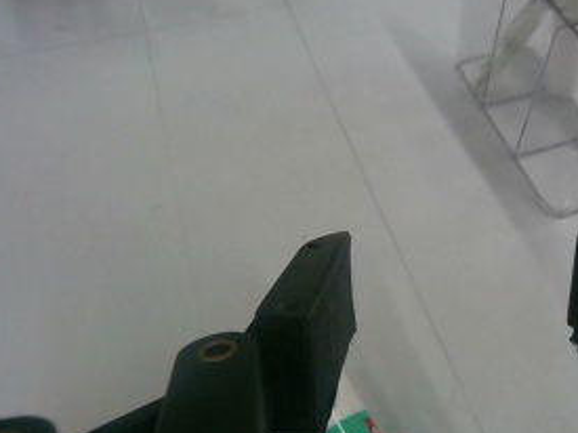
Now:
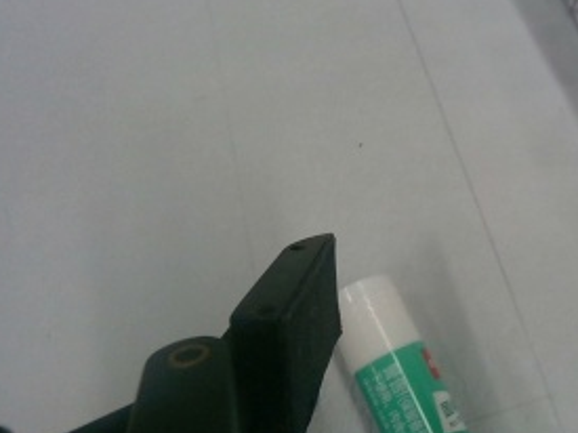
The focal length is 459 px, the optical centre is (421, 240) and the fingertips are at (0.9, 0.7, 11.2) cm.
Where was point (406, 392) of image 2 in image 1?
out of view
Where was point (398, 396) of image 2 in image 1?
out of view
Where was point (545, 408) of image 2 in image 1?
out of view
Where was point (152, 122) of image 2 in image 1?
[111, 232]
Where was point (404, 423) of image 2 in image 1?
out of view
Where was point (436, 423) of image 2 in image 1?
out of view
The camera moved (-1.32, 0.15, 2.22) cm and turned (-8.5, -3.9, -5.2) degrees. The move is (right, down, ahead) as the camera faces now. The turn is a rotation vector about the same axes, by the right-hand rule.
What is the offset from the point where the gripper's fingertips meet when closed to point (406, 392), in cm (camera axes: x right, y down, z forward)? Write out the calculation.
Match in image 1: out of view, so can't triangulate
Depth: about 13.6 cm
Right of the camera = (x - centre x) * depth / focal length = (406 - 421) * 13.6 / 459 = -0.4 cm
Down from the camera = (y - centre y) * depth / focal length = (392 - 240) * 13.6 / 459 = 4.5 cm
From the fingertips = (right, down, depth) - fingertips = (-0.4, 4.5, 13.6) - (0.9, 0.7, 11.2) = (-1.3, 3.8, 2.4) cm
Between the fingers? no
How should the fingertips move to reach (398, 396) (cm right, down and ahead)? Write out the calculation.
Match in image 1: out of view, so can't triangulate
Depth: about 13.6 cm
Right of the camera = (x - centre x) * depth / focal length = (398 - 421) * 13.6 / 459 = -0.7 cm
Down from the camera = (y - centre y) * depth / focal length = (396 - 240) * 13.6 / 459 = 4.6 cm
From the fingertips = (right, down, depth) - fingertips = (-0.7, 4.6, 13.6) - (0.9, 0.7, 11.2) = (-1.6, 3.9, 2.4) cm
Between the fingers? no
